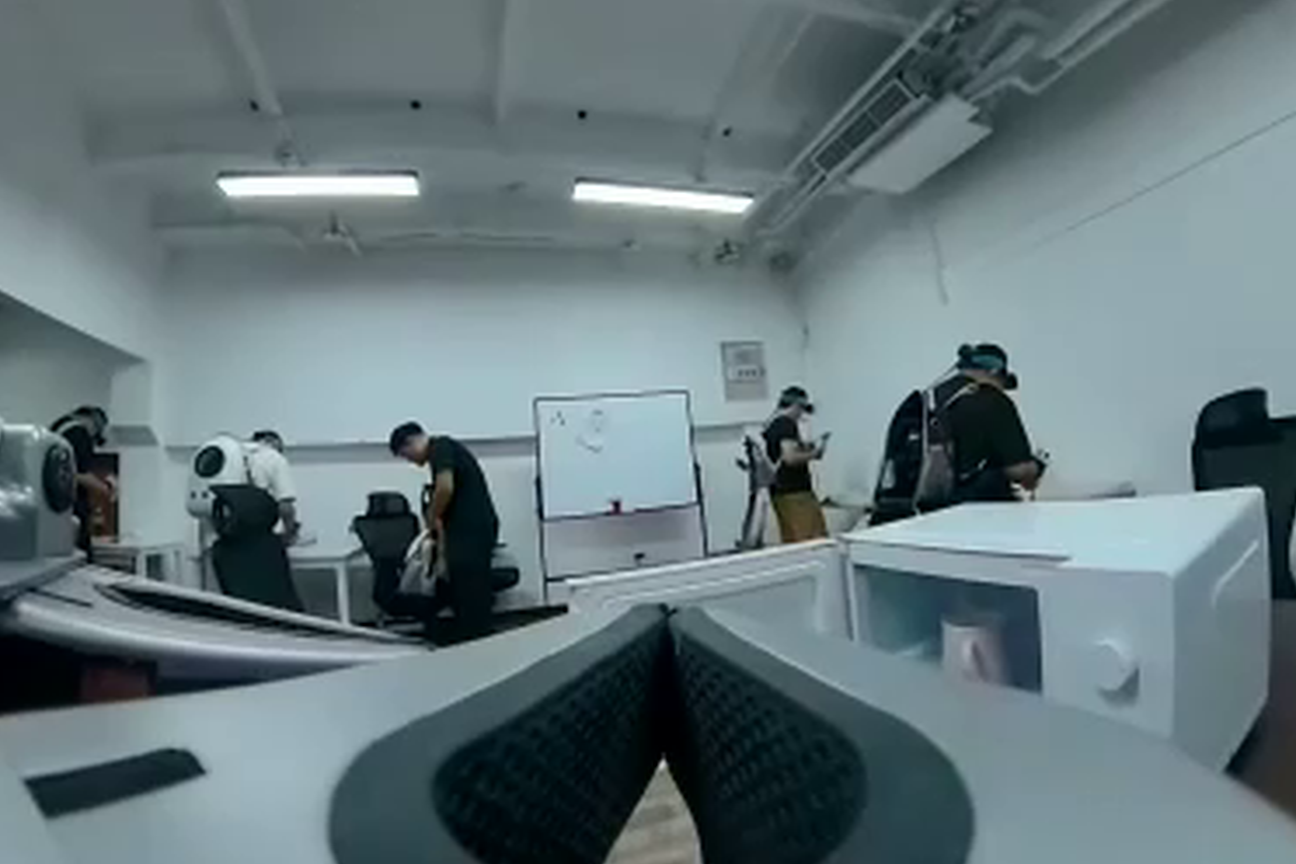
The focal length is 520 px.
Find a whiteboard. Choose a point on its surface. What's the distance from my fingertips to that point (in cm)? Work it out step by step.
Where the fingertips would meet: pixel (645, 607), depth ≈ 10.7 cm
Whiteboard: pixel (611, 454), depth ≈ 384.7 cm
Ahead = object depth - fingertip depth = 384.7 - 10.7 = 374.0 cm
Right of the fingertips ≈ -48.7 cm
Down from the fingertips ≈ 65.2 cm
Distance = sqrt(ahead^2 + right^2 + down^2) = sqrt(374.0^2 + (-48.7)^2 + 65.2^2) = 382.8 cm
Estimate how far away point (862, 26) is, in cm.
268.1
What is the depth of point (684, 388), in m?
4.57
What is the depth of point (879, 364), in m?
4.00
